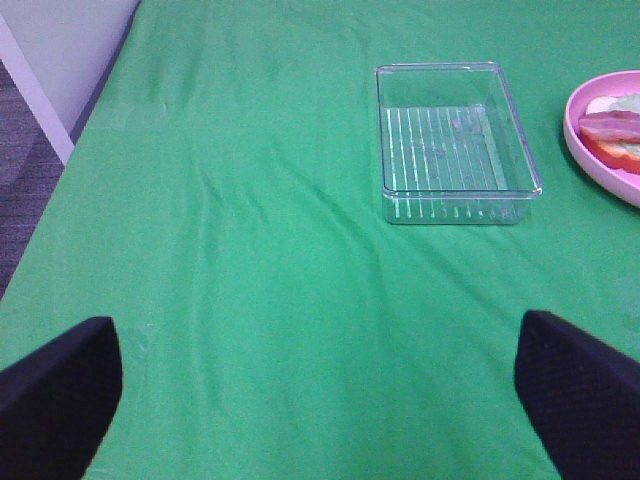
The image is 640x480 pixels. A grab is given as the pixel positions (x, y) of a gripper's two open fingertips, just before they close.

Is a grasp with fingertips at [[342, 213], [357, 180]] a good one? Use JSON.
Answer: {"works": false, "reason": "misses"}

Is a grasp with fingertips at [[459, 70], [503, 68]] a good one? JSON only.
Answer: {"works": false, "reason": "misses"}

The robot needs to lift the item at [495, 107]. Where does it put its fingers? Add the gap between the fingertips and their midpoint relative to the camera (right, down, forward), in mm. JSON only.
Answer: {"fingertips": [[480, 137], [529, 129]], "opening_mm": 52, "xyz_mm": [191, -86, 505]}

